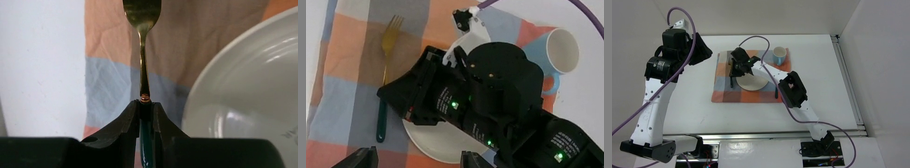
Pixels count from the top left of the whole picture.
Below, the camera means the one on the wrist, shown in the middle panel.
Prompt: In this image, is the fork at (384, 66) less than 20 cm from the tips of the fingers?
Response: no

